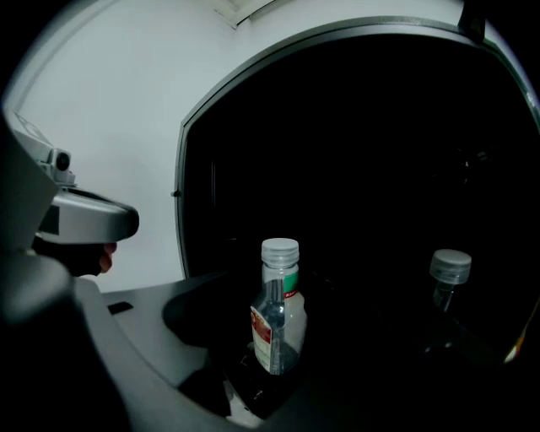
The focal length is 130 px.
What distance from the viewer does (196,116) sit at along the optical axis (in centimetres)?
11.6

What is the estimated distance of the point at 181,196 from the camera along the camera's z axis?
132 millimetres

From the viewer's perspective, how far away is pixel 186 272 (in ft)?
0.449

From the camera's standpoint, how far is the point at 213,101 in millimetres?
96

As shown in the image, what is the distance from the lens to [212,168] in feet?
0.510

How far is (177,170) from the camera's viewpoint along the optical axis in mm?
139

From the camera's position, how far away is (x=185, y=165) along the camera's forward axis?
0.129 meters

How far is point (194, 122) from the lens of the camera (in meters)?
0.118
